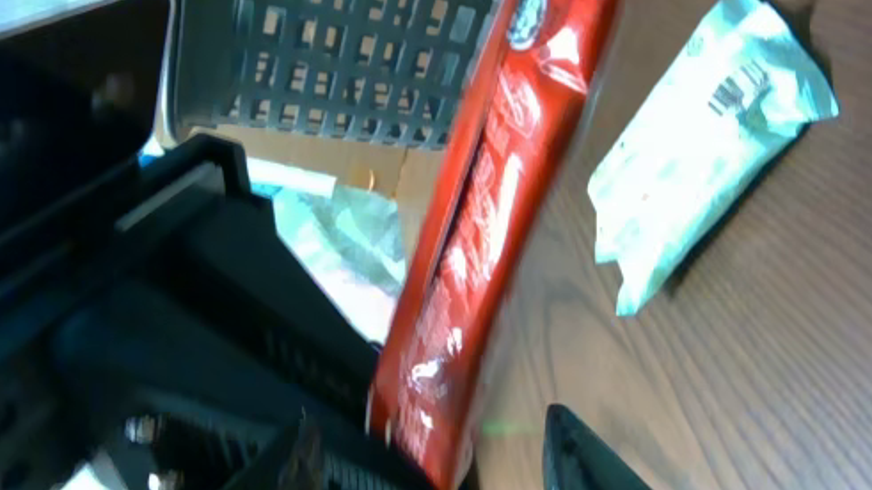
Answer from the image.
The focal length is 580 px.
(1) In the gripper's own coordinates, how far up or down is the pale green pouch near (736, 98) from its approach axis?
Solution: 32mm up.
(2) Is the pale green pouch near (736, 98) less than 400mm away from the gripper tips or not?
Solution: Yes.
